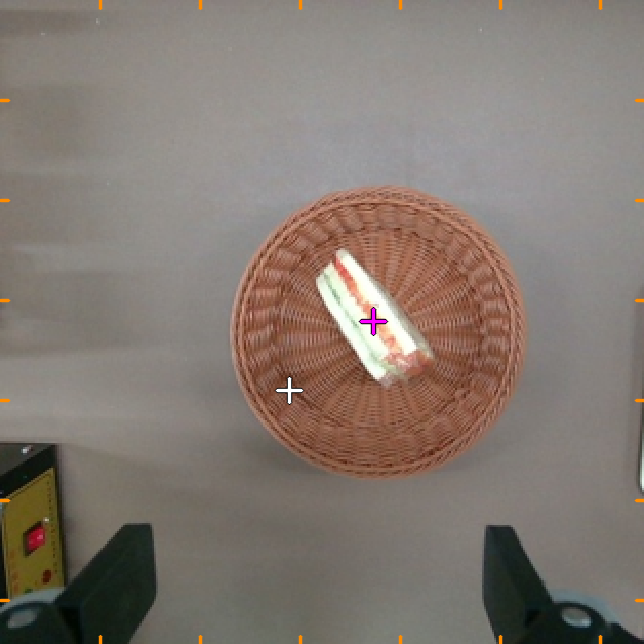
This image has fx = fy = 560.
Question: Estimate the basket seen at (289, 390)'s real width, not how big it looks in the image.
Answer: Probably around 29.2 centimetres.

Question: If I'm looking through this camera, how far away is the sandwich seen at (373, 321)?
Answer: 50.0 centimetres, roughly.

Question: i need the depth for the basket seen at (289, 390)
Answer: About 60.6 centimetres.

